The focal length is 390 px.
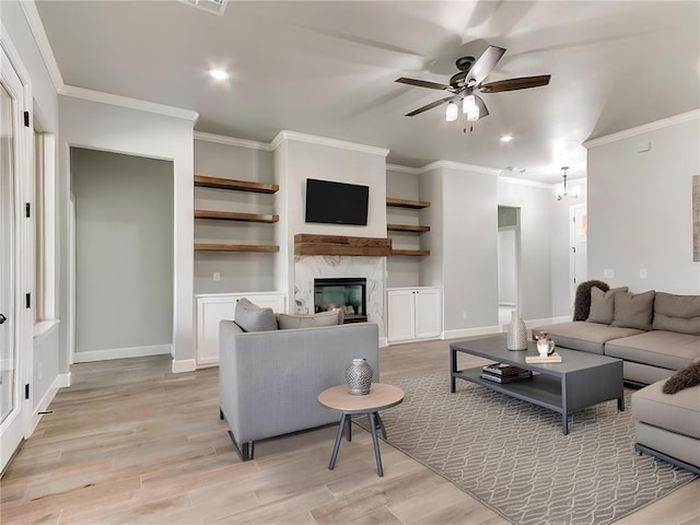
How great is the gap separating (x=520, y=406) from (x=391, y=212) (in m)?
4.21

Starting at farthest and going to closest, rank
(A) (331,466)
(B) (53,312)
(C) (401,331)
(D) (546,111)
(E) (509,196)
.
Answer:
1. (E) (509,196)
2. (C) (401,331)
3. (D) (546,111)
4. (B) (53,312)
5. (A) (331,466)

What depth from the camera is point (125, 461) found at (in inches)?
95.8

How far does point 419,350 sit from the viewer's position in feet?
18.5

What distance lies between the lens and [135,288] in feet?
17.3

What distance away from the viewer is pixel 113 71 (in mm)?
3604

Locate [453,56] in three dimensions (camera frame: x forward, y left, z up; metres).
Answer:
(3.34, -0.88, 1.76)

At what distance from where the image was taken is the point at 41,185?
12.0ft

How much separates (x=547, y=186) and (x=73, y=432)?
8.81 m

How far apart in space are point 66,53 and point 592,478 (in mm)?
4899

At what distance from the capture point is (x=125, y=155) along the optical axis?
5219 millimetres

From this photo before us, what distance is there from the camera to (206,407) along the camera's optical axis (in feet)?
11.1

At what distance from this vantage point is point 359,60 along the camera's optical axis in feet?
11.2

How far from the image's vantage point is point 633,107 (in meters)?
4.44

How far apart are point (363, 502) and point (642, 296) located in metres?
4.18

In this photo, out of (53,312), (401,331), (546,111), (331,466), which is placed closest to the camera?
(331,466)

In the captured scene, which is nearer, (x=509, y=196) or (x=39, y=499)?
(x=39, y=499)

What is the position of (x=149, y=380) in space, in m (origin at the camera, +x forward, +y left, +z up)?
(4.19, 2.15, -1.26)

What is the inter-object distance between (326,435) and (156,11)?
10.7ft

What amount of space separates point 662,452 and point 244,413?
2501 mm

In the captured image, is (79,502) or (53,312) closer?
(79,502)

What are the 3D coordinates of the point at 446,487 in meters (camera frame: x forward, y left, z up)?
(2.10, -0.52, -1.21)

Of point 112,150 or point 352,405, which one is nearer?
point 352,405
